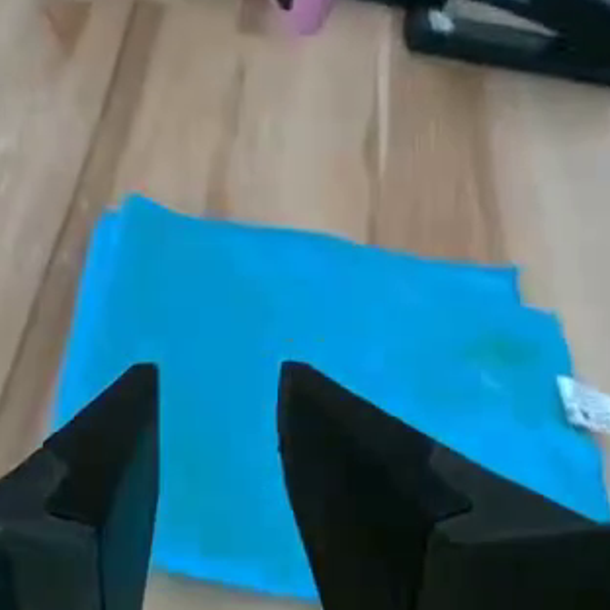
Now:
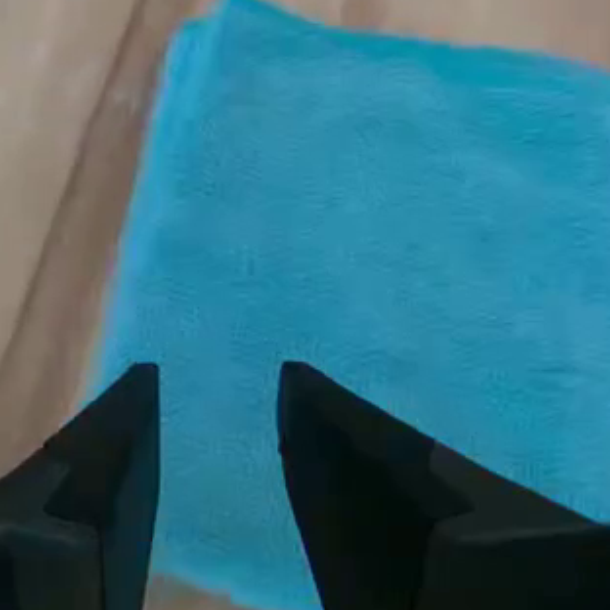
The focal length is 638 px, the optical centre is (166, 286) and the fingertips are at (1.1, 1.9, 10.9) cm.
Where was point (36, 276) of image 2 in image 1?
[8, 381]
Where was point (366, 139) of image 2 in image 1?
[224, 283]
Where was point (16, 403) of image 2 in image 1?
out of view
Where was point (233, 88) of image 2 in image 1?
[137, 253]
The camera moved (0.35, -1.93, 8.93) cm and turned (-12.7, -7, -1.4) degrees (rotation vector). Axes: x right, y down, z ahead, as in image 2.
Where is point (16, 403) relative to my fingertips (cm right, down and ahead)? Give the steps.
Same point in image 1: out of view, so can't triangulate
Depth by eye ~ 14.6 cm
Right of the camera = (x - centre x) * depth / focal length = (16 - 166) * 14.6 / 638 = -3.4 cm
Down from the camera = (y - centre y) * depth / focal length = (403 - 286) * 14.6 / 638 = 2.7 cm
Offset = (right, down, depth) - fingertips = (-3.4, 2.7, 14.6) - (1.1, 1.9, 10.9) = (-4.5, 0.8, 3.7) cm
Between the fingers? no
